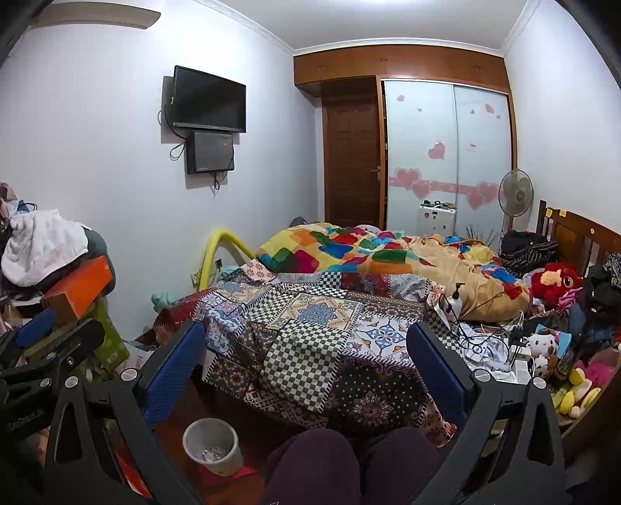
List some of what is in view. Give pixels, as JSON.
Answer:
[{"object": "white cables", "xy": [485, 346]}]

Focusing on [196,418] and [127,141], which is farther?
[127,141]

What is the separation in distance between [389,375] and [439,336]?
29.4 cm

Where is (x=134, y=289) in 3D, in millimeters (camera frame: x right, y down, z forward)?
(-988, 190, 1134)

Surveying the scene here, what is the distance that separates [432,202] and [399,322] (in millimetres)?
1821

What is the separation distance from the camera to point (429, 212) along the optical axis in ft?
6.404

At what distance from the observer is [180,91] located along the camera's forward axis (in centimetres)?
106.1

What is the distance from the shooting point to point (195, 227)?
152.7 cm

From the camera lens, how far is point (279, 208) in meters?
2.515

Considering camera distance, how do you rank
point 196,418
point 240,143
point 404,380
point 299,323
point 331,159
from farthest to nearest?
1. point 331,159
2. point 240,143
3. point 196,418
4. point 299,323
5. point 404,380

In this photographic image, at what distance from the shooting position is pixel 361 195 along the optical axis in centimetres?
313.0

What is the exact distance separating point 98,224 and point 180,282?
70.3 cm

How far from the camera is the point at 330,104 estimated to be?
2860mm

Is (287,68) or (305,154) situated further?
(305,154)

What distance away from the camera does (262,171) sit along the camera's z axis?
2.139 meters

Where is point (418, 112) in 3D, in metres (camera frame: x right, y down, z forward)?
(1.203, -1.505, 1.953)

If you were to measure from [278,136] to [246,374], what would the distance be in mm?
2294

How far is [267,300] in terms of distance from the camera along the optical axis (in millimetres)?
864
